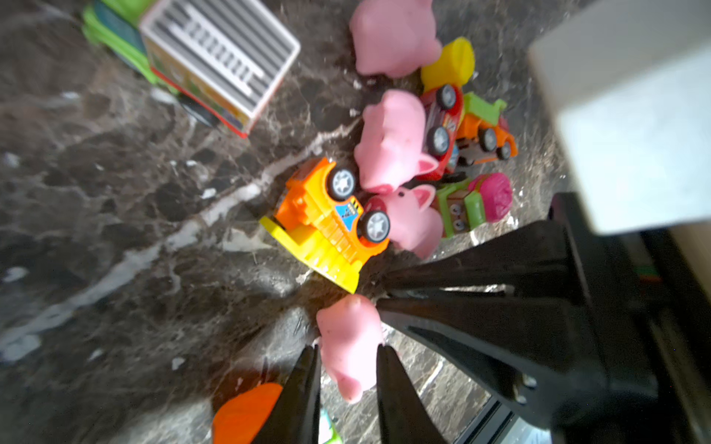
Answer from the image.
Specify the displacement of the fingertips to the pink pig at (349, 322), resolved along the gripper's left-right, up-down and forward-back axes. In mm, please.
=> Left: 0 millimeters, then up: 0 millimeters, then forward: 15 millimeters.
